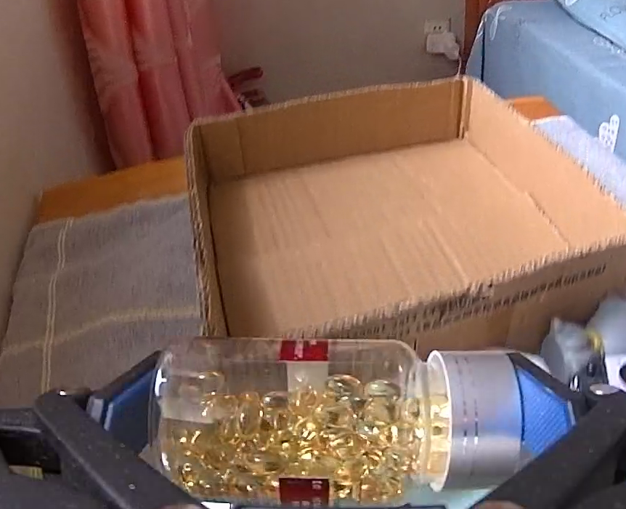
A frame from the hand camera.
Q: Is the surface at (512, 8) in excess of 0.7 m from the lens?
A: yes
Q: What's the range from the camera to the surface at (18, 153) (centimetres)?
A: about 46.2 cm
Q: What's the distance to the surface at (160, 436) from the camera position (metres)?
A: about 0.116 m
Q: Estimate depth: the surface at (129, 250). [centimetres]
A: about 41.3 cm
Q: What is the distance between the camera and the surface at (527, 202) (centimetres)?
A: about 40.2 cm
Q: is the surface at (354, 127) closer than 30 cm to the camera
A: no
